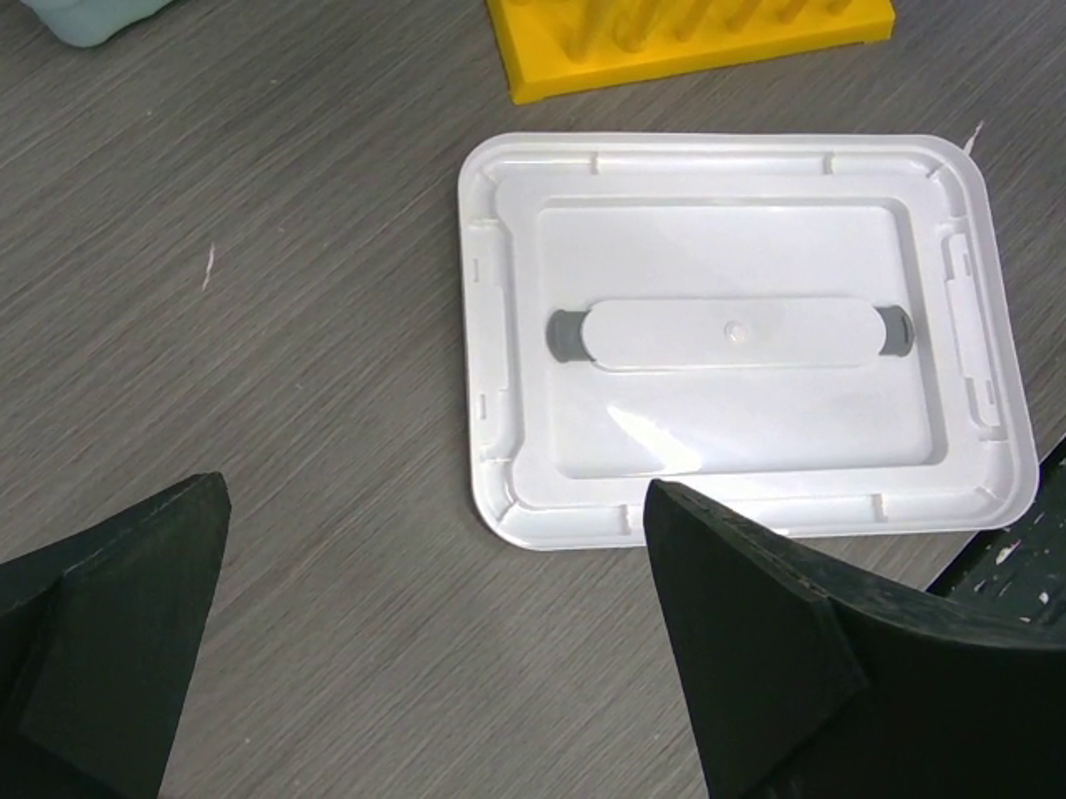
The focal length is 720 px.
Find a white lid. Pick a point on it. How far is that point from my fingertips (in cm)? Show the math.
Where the fingertips would meet: at (430, 490), depth ~ 14.9 cm
White lid: at (767, 365), depth ~ 38.4 cm
Forward = object depth - fingertip depth = 38.4 - 14.9 = 23.5 cm
Right of the fingertips ~ 17.5 cm
Down from the fingertips ~ -3.8 cm
Distance = sqrt(forward**2 + right**2 + down**2) = sqrt(23.5**2 + 17.5**2 + (-3.8)**2) = 29.5 cm
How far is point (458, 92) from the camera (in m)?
0.405
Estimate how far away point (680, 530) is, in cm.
12.6
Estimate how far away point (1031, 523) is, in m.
0.381
